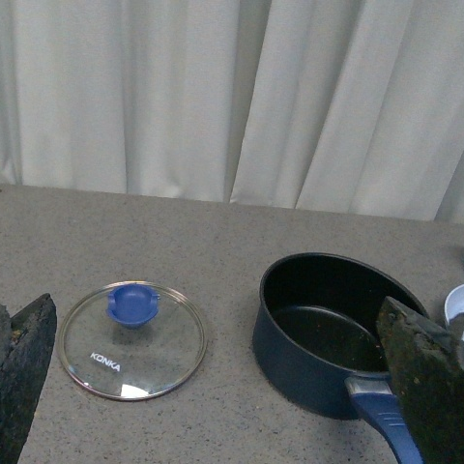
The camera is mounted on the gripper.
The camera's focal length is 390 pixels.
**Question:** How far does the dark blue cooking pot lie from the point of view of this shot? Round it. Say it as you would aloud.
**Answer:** Forty-six centimetres.

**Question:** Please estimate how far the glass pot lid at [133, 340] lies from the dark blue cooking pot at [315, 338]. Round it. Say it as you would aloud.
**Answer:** Twenty-two centimetres.

